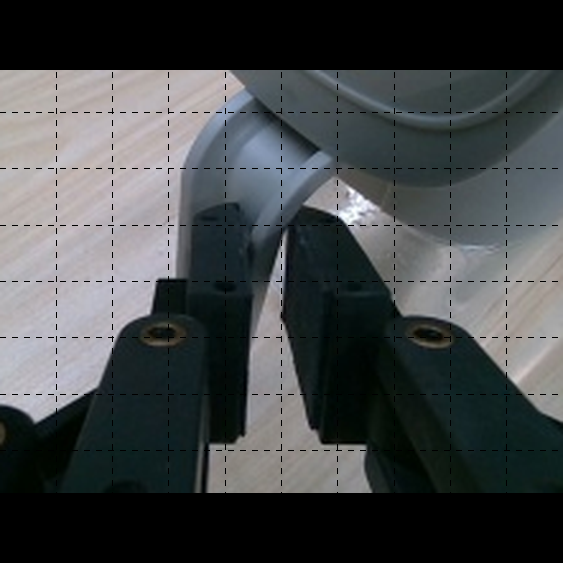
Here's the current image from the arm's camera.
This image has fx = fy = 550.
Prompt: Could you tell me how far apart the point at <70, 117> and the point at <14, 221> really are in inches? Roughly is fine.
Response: ~2 inches

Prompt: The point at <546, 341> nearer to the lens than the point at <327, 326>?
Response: no

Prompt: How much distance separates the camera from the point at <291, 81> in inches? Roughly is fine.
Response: Close to 3 inches.

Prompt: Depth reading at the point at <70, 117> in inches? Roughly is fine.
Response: Depth: 8 inches.

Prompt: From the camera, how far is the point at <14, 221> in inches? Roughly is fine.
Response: About 7 inches.

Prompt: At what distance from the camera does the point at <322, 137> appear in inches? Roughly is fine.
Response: Maybe 3 inches.

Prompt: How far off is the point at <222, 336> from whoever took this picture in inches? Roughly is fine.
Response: About 3 inches.

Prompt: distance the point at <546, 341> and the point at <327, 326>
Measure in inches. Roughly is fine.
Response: The distance is about 5 inches.

